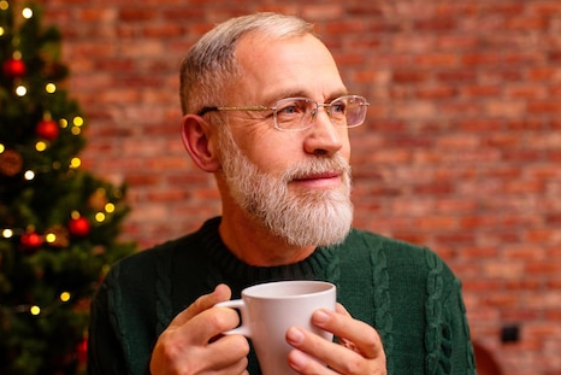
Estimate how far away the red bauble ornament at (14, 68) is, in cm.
223.8
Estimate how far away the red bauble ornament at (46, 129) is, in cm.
223.6
